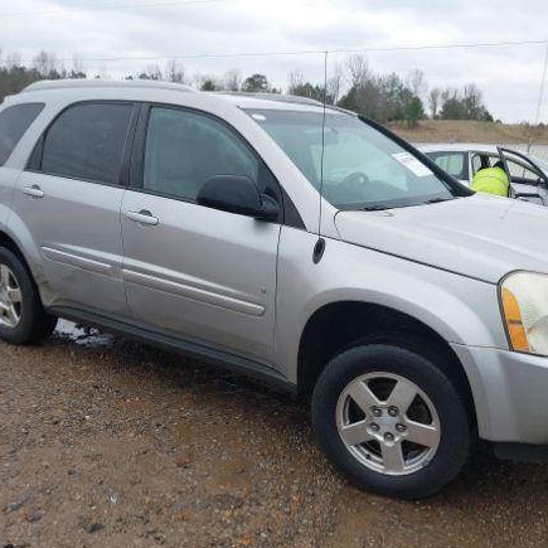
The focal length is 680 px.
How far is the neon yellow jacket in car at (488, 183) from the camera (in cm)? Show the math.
Edges: (470, 183), (510, 183)
Physical size ~ 39.1 cm
Apparent size = 510 - 470 = 40 px
Distance from the camera = focal length * physical size / apparent size = 680 * 39.1 / 40 = 664.7 cm
